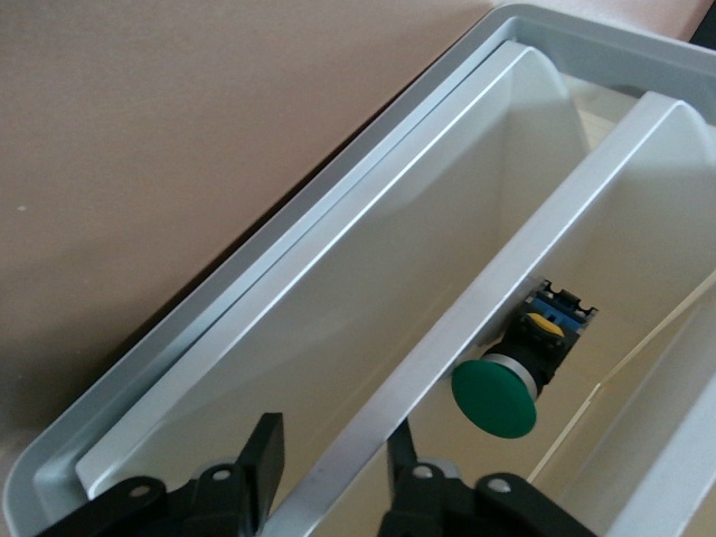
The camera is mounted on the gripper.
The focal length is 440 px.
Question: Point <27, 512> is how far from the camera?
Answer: The distance between the lens and point <27, 512> is 5.5 in.

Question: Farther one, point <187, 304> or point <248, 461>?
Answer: Between point <187, 304> and point <248, 461>, the object deeper in the scene is point <187, 304>.

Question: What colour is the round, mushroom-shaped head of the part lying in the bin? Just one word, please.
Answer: Green

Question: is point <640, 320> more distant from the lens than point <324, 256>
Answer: Yep.

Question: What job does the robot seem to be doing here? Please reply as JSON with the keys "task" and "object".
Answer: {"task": "reaching into a divided bin, apparently to pick up an item", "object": "push button"}

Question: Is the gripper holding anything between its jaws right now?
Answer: No, the gripper's jaws are empty.

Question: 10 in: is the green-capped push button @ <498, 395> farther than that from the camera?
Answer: Nope.

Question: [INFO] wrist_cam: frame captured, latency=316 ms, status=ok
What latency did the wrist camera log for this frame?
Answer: The logged latency was 316 ms.

